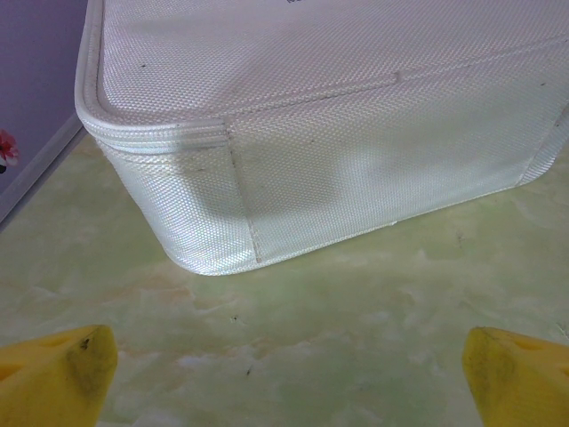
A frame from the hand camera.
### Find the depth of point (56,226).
Estimated at 0.22 m.

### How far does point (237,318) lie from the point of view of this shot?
It's roughly 0.17 m from the lens.

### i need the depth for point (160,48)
Roughly 0.15 m.

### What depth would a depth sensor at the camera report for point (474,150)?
Point (474,150) sits about 0.16 m away.

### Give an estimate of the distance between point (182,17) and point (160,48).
Just about 0.04 m.

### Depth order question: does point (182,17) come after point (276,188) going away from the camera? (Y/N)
Y

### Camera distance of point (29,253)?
Roughly 0.20 m from the viewpoint.

